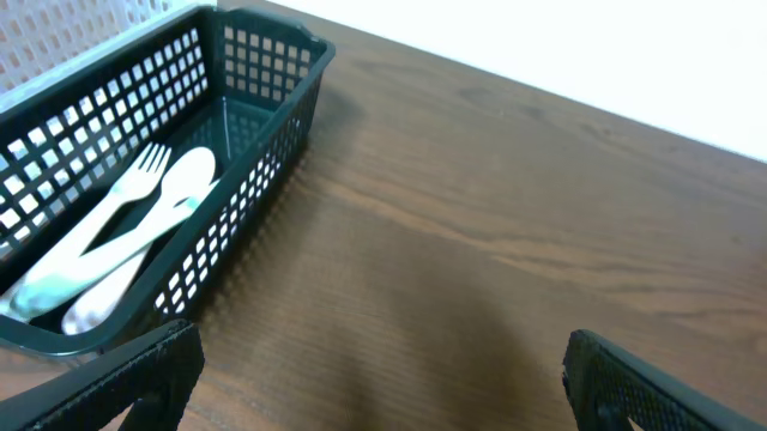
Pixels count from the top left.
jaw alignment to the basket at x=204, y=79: left: 6 inches and up: 1 inch
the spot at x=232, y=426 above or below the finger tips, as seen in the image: below
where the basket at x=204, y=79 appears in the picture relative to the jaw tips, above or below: above
